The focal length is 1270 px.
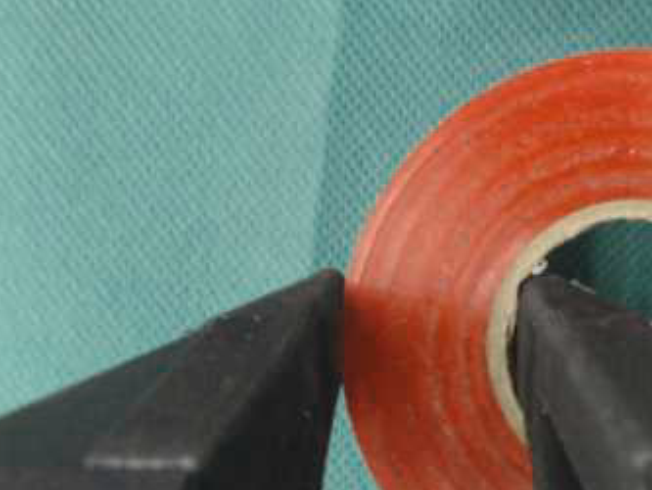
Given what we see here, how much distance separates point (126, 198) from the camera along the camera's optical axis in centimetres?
18.4

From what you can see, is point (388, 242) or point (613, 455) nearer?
point (613, 455)

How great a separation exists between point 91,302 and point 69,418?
0.087m

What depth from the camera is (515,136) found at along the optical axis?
0.154 m

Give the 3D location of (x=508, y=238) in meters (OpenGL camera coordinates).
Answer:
(0.022, 0.001, -0.154)

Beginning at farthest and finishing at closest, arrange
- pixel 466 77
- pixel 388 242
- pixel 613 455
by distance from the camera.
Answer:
pixel 466 77 > pixel 388 242 > pixel 613 455

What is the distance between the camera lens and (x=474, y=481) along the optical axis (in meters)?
0.154

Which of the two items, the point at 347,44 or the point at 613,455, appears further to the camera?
the point at 347,44

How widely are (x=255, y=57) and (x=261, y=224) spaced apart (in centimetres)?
2.3

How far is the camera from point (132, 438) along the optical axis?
9.4 cm

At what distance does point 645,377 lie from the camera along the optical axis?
4.13 inches

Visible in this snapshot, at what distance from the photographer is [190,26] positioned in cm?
18.2

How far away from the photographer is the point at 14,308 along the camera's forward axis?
18.7cm

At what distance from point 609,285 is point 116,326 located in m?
0.070

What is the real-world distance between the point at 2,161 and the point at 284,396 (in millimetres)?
85

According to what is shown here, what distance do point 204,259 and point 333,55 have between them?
34mm

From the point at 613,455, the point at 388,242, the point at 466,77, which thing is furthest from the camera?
the point at 466,77

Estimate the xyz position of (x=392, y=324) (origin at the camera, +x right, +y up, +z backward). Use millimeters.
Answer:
(8, -10, -155)

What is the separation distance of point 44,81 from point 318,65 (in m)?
0.039

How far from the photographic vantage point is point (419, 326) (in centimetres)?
15.5

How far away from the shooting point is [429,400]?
0.155 meters

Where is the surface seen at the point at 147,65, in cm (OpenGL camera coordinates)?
(-2.5, 2.5, -18.3)

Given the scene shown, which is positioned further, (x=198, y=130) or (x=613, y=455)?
(x=198, y=130)
